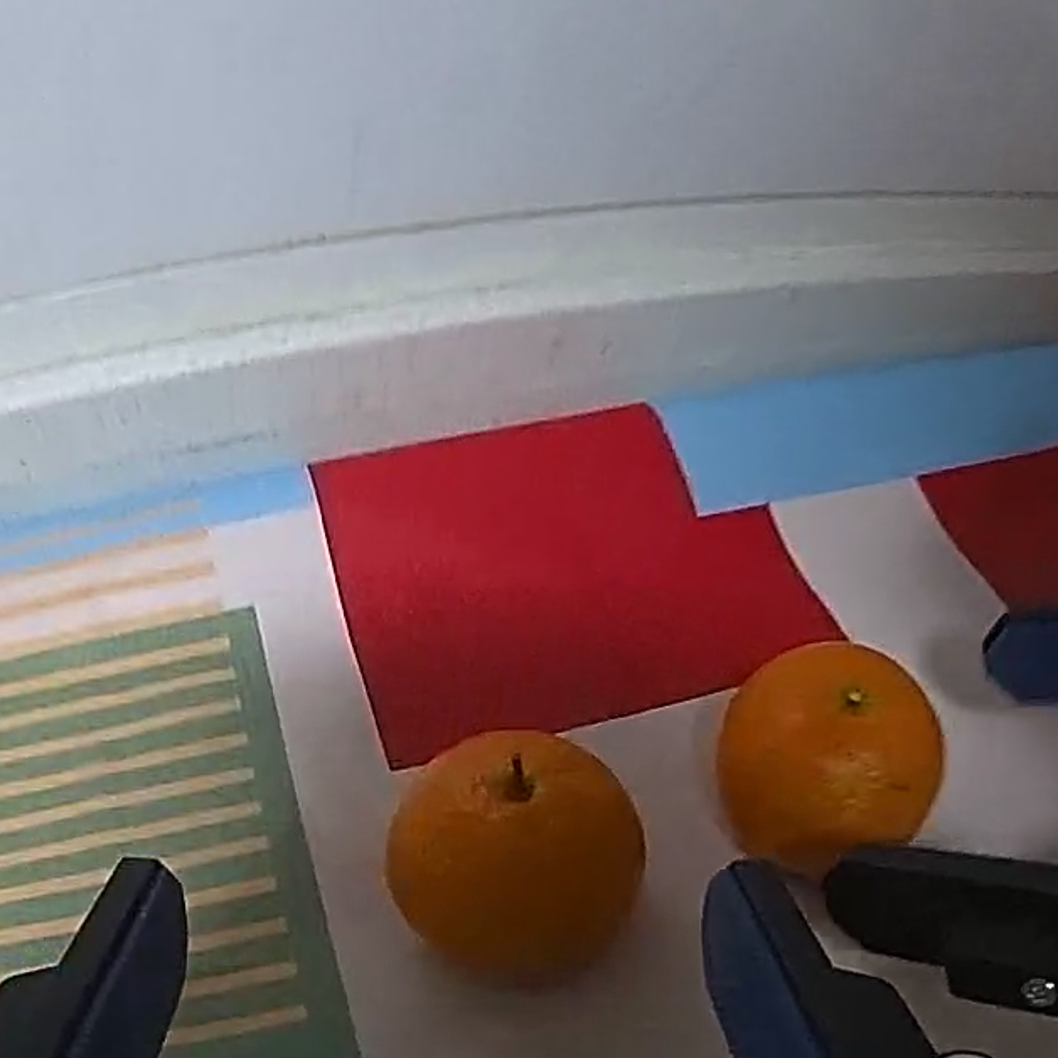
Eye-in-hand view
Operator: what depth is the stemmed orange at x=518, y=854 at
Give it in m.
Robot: 0.147
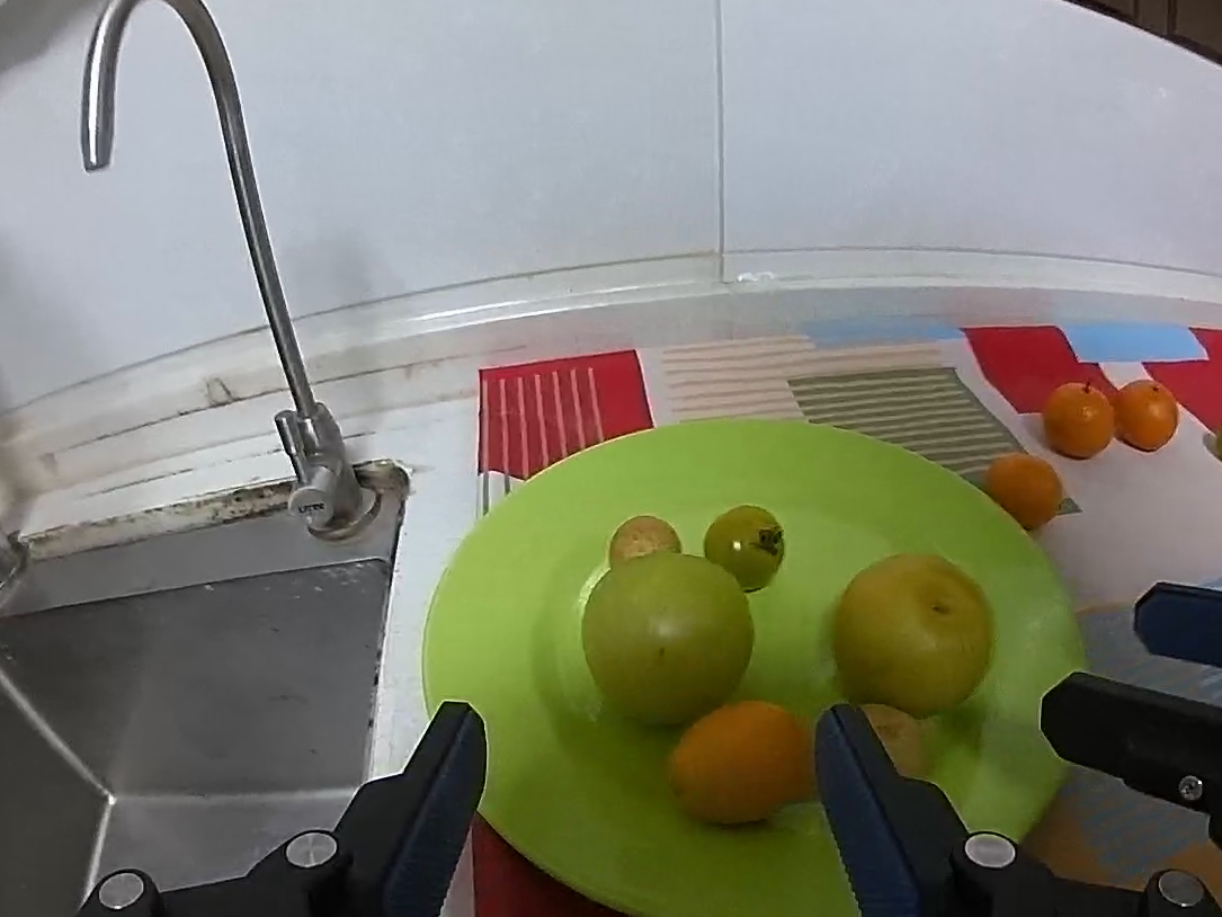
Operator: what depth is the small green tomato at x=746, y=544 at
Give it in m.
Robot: 0.234
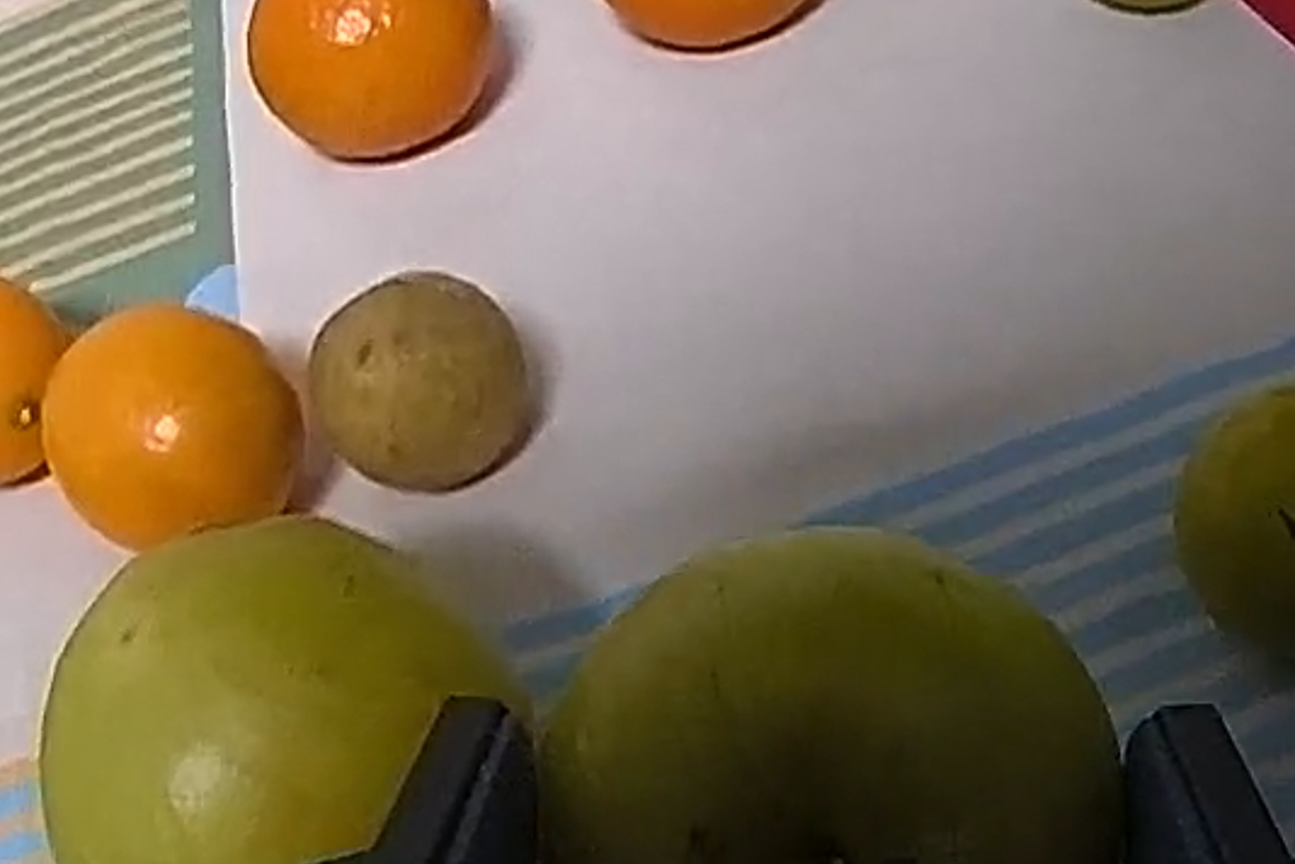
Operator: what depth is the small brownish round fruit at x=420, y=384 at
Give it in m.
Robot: 0.175
